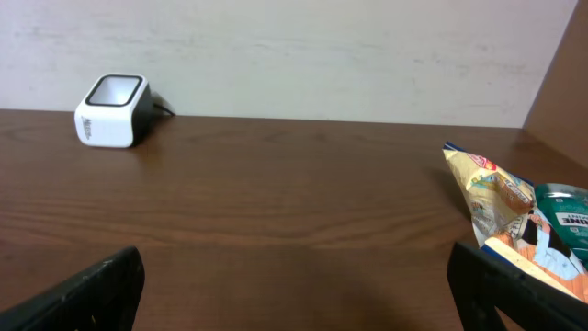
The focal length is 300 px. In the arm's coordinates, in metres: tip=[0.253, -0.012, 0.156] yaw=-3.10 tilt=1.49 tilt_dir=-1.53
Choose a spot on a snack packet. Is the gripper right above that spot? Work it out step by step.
Snack packet: at (517, 237)
Where the gripper would land: below the image
Offset right in the image ≈ 0.196 m
Offset up in the image ≈ 0.125 m
Image right, in the arm's axes = (cos(yaw), sin(yaw)) = (cos(-3.10), sin(-3.10)) = (-0.999, -0.042)
Image up, in the arm's axes = (-sin(yaw), cos(yaw)) = (0.042, -0.999)
Move = offset right × image right + offset up × image up = 0.196 × (-0.999, -0.042) + 0.125 × (0.042, -0.999) = (-0.191, -0.133) m
Goal = tip + move = (0.253, -0.012) + (-0.191, -0.133) = (0.062, -0.145) m
Distance to move = √((-0.191)² + (-0.133)²) = 0.233 m
Lined up (within 0.02 m)? 0.233 ≥ 0.02, so no
